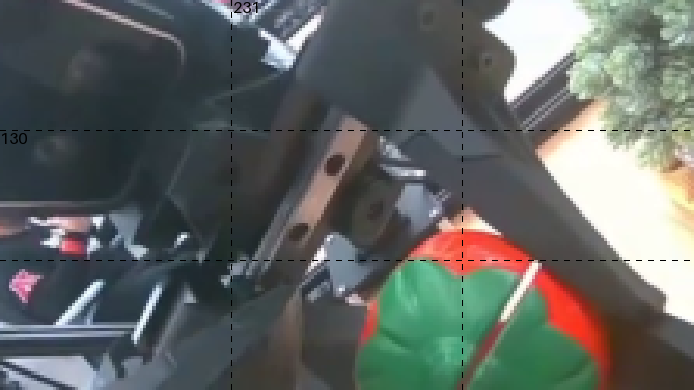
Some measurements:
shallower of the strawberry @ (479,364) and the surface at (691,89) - The strawberry @ (479,364).
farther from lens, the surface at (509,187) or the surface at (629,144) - The surface at (629,144).
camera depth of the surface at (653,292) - 87 mm.
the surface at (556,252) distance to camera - 88 mm.
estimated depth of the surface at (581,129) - 457 mm.
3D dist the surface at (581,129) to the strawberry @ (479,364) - 430 mm.
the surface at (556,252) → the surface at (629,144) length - 232 mm.
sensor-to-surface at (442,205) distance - 492 mm.
